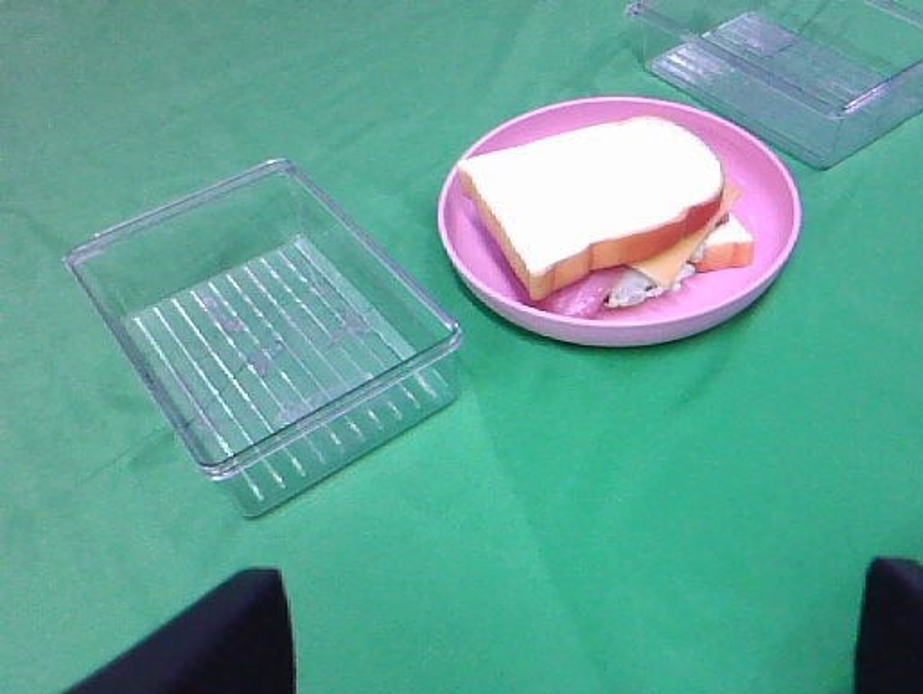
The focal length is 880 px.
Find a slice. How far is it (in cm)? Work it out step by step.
Pixel: (597, 196)
Opposite edges: (492, 233), (710, 149)
Size in pixels = √((710 − 492)² + (233 − 149)²) = 234 px
Physical size ≈ 13.8 cm
Distance = focal length × physical size ÷ size in pixels = 880 × 13.8 ÷ 234 = 51.9 cm
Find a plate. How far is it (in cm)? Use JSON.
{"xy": [767, 207], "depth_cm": 53.3}
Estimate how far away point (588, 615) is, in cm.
38.5
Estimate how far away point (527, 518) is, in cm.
41.7
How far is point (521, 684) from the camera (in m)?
0.366
